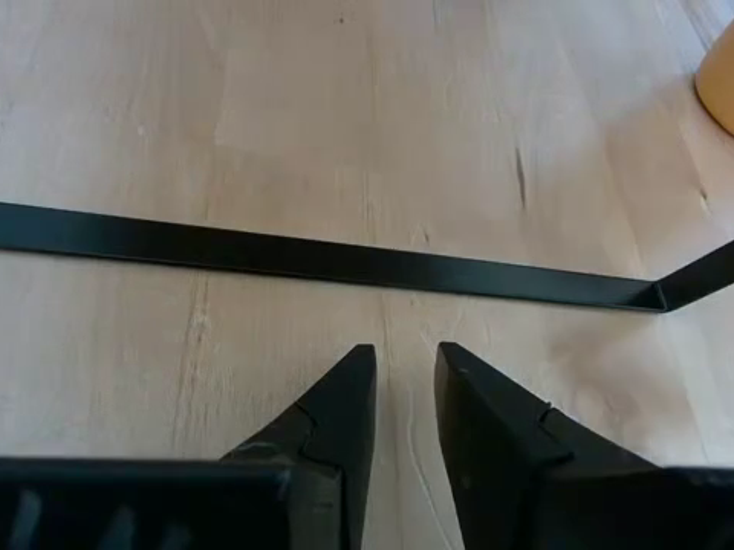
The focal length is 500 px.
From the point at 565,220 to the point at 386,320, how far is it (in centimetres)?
7.8

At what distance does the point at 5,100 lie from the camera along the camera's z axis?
4.72 inches

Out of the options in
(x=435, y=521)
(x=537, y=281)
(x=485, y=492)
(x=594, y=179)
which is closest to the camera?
(x=485, y=492)

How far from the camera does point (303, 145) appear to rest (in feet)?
0.471

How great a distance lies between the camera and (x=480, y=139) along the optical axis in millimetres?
170

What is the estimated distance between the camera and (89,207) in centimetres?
11.5

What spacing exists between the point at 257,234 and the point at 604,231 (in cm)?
11.8

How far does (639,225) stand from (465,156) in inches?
2.77

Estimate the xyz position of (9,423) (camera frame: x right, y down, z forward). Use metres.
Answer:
(-0.067, 0.028, 0.091)

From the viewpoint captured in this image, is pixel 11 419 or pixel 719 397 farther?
pixel 719 397

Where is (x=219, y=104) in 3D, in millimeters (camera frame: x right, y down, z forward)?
(-42, -49, 141)

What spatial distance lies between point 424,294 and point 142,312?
0.070m

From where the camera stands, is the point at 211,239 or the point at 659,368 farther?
the point at 659,368

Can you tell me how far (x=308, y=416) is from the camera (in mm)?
70

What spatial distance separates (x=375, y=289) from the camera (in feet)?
0.426

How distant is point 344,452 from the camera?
6.1cm

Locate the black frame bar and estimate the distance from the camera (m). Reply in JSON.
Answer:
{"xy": [282, 257], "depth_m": 0.125}

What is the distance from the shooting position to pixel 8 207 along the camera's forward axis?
0.356 ft
